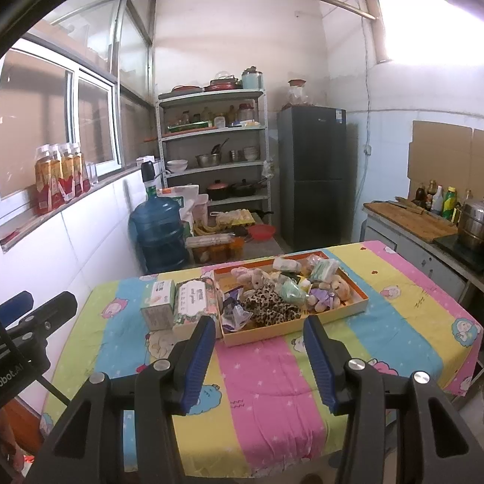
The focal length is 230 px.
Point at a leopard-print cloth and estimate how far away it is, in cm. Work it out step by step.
Pixel: (268, 308)
Endpoints: (255, 290), (282, 322)
Span in pixels = √((282 - 255)² + (322 - 290)²) = 42 px
Real span ≈ 8.2 cm
Distance from the camera = focal length × real span / span in pixels = 230 × 8.2 / 42 = 44.9 cm
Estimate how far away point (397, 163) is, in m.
1.553
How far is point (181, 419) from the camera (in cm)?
26.6
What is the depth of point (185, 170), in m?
1.967
